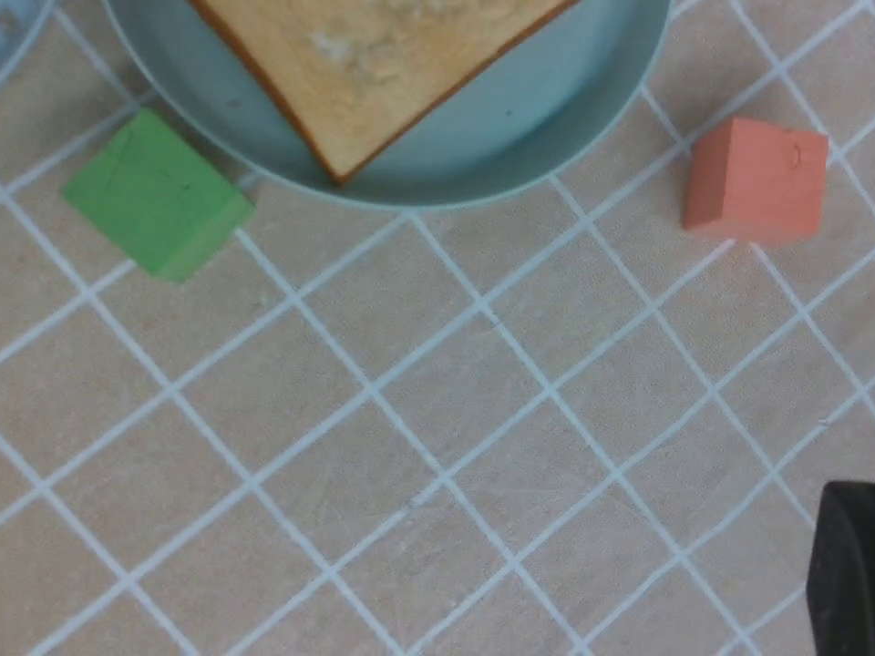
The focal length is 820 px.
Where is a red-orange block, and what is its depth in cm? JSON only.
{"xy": [756, 179], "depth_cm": 27.9}
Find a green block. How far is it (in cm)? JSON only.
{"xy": [154, 194], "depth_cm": 24.1}
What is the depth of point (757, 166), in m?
0.280
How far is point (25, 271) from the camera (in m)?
0.264
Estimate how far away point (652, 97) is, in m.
0.308
